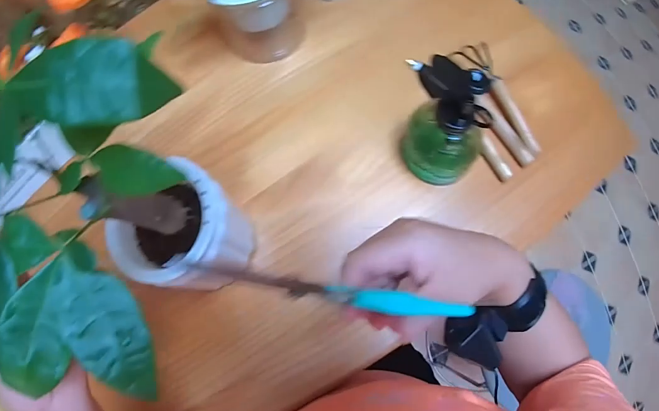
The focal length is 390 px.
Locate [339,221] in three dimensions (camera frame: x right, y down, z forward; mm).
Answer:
(10, 16, 390)

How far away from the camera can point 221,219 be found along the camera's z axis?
0.982ft

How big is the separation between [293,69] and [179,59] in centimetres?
16.6

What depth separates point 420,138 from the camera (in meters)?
0.362

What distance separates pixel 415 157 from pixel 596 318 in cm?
55.8

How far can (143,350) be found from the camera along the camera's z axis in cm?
14.0

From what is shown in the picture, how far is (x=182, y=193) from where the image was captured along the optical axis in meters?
0.297

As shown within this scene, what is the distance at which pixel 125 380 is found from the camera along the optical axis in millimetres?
134

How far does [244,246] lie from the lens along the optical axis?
1.274ft

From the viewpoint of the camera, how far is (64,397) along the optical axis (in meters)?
0.143

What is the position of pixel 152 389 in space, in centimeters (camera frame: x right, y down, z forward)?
(-7.5, 7.8, 13.9)

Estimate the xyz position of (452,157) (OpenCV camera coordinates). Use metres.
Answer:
(0.116, -0.046, 0.353)

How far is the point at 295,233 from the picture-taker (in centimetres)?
38.8

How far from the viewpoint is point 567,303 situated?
606mm
